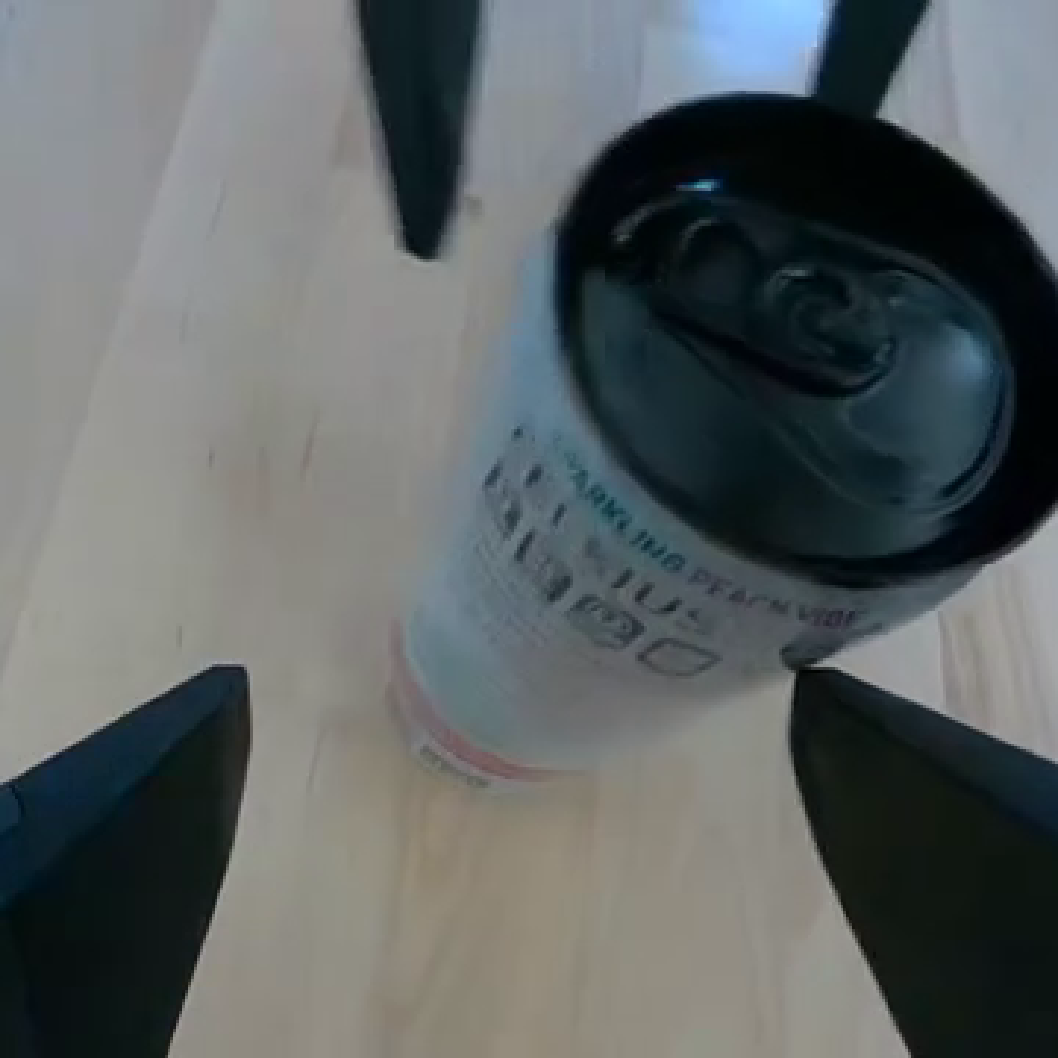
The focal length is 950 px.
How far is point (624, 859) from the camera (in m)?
0.223
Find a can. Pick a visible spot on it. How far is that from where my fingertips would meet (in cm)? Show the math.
Where the fingertips would meet: at (513, 705), depth ≈ 11.0 cm
Can: at (780, 436), depth ≈ 9.2 cm
Forward = object depth − fingertip depth = 9.2 − 11.0 = -1.8 cm
Right of the fingertips ≈ 2.4 cm
Down from the fingertips ≈ -2.9 cm
Straight-line distance = √(forward² + right² + down²) = √((-1.8)² + 2.4² + (-2.9)²) = 4.2 cm
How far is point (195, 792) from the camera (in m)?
0.087
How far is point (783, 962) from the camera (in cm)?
22.1
